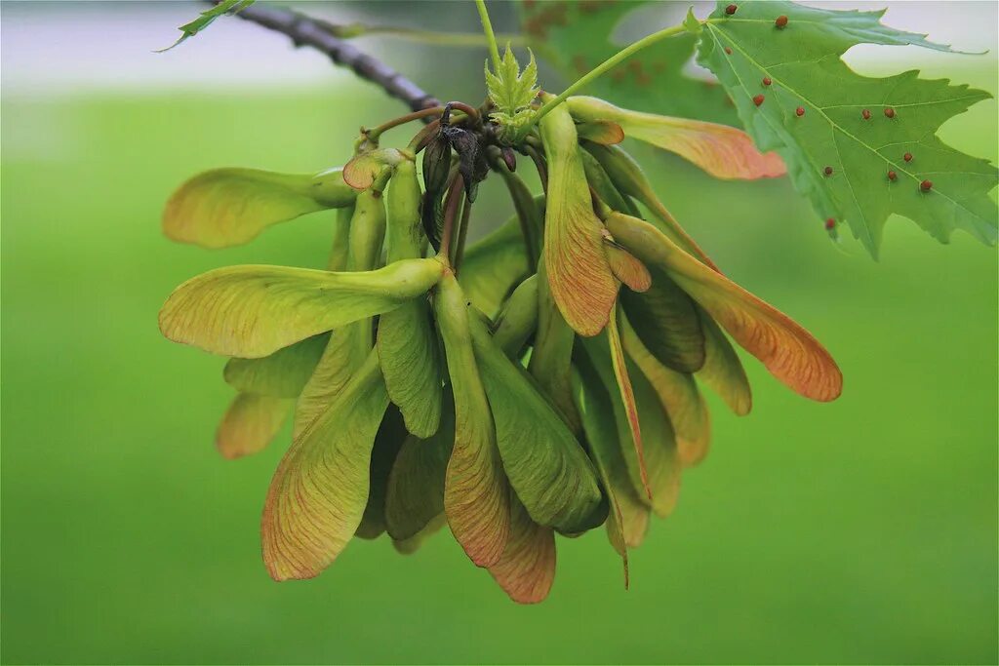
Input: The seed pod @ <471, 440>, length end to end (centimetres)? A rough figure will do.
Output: 5 cm
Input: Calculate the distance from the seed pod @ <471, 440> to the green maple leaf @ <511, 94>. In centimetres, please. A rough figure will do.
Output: 6 cm
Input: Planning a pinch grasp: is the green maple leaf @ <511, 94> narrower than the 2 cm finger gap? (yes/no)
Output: yes
